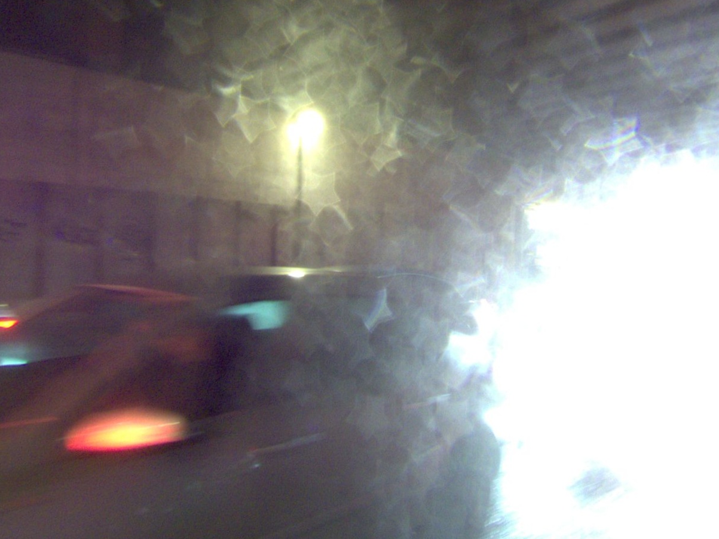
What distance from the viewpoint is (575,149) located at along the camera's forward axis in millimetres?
21352

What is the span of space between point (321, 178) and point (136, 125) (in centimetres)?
497

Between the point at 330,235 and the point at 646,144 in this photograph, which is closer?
the point at 330,235

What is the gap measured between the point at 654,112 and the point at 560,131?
143 inches

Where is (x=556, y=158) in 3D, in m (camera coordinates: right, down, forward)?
(7.58, -4.16, 23.66)

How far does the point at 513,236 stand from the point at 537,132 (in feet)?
13.5

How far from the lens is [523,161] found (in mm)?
23683

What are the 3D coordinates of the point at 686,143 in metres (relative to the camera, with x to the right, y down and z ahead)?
(10.52, -3.94, 20.18)

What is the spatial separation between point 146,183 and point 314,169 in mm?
4538

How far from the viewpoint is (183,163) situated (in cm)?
1213

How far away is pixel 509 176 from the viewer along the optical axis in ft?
70.2

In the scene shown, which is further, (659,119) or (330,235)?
(659,119)

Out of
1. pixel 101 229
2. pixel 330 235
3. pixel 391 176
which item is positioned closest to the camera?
pixel 101 229

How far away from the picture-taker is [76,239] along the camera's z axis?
1064 centimetres

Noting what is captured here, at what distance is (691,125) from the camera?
1792cm

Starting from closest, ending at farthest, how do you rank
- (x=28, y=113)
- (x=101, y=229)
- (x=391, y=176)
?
(x=28, y=113)
(x=101, y=229)
(x=391, y=176)

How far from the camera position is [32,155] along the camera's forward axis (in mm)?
9985

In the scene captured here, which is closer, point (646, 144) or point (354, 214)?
point (354, 214)

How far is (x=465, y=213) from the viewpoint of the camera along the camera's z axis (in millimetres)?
19483

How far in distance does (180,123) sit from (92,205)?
8.27 ft

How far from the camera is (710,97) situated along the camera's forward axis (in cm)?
1463

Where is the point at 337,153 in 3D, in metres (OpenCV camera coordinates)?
(-0.57, -2.89, 15.31)

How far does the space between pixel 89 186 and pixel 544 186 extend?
1726cm
